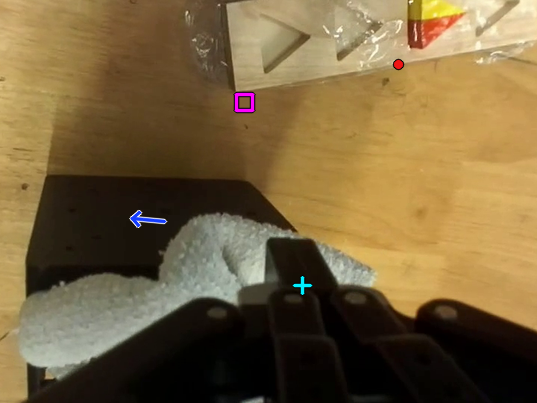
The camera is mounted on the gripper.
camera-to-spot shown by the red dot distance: 37 cm.
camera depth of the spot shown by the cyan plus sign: 14 cm.
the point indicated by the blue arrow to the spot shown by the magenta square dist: 12 cm.
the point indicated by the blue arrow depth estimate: 28 cm.
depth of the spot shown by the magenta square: 36 cm.
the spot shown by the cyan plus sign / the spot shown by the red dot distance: 27 cm.
